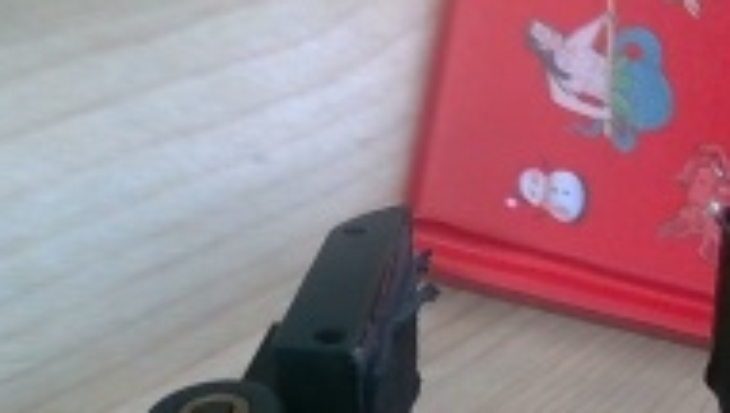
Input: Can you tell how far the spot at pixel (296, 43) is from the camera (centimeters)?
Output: 15.9 centimeters
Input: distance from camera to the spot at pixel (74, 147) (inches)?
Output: 5.7 inches
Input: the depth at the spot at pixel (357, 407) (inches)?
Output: 3.0 inches
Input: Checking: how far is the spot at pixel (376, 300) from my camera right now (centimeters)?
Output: 8.5 centimeters
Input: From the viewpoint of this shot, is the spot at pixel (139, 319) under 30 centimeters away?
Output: Yes
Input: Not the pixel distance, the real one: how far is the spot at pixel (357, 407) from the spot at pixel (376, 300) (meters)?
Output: 0.013 meters
